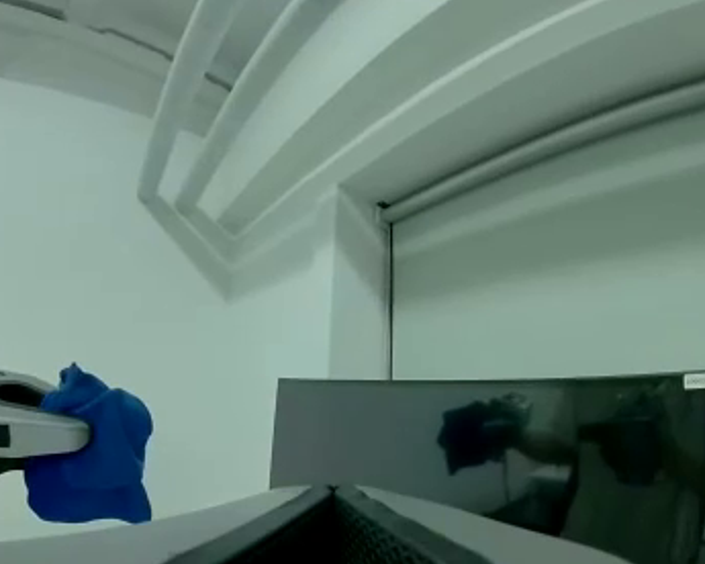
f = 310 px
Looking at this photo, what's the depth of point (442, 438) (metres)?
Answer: 0.295 metres
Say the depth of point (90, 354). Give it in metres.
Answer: 0.959 metres
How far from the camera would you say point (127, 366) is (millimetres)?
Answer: 1045 millimetres
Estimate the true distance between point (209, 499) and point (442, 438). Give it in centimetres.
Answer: 132.6 centimetres
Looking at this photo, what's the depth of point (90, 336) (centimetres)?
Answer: 97.9 centimetres
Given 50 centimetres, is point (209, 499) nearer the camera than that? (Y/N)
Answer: N
